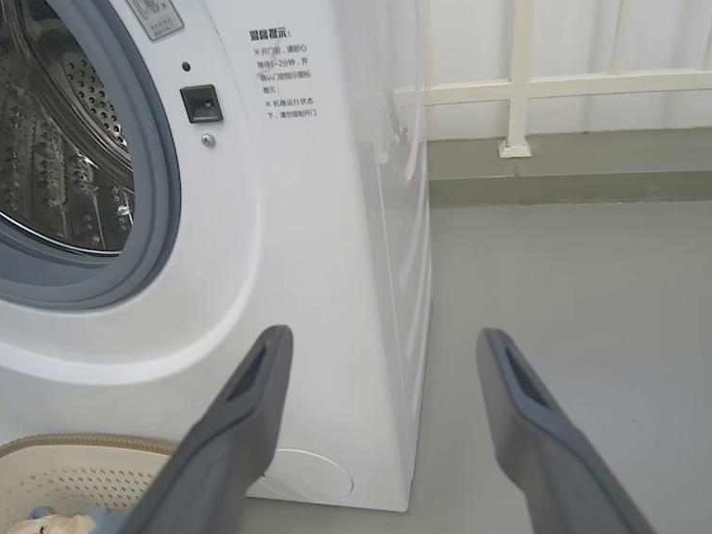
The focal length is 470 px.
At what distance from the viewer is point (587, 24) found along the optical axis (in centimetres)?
94.8

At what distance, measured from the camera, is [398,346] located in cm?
38.8

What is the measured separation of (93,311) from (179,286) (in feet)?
0.344

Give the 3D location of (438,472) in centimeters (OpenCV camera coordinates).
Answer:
(9.5, 23.8, 54.9)

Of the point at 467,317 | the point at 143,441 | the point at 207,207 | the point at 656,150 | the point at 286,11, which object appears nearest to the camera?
the point at 286,11

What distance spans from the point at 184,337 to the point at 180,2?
263mm

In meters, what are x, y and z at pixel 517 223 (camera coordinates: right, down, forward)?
(0.339, -0.093, 0.988)

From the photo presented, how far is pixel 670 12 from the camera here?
2.953 ft

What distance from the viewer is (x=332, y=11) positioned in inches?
8.71

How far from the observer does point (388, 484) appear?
45.7 cm

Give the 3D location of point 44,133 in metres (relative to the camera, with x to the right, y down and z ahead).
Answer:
(-0.403, -0.172, 0.611)

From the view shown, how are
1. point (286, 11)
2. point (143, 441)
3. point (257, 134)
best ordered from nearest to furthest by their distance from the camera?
point (286, 11), point (257, 134), point (143, 441)

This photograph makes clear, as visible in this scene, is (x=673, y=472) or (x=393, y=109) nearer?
(x=393, y=109)

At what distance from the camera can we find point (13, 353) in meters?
0.465

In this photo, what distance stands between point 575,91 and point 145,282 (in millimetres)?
958

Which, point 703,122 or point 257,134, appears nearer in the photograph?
point 257,134

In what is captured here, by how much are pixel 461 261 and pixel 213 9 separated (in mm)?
730

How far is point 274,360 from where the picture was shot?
0.088 m

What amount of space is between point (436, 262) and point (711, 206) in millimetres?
589

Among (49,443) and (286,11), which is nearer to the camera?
(286,11)

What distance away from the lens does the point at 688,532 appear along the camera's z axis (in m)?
0.452

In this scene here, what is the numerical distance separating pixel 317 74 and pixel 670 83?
101.3 cm

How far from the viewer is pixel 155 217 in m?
0.335
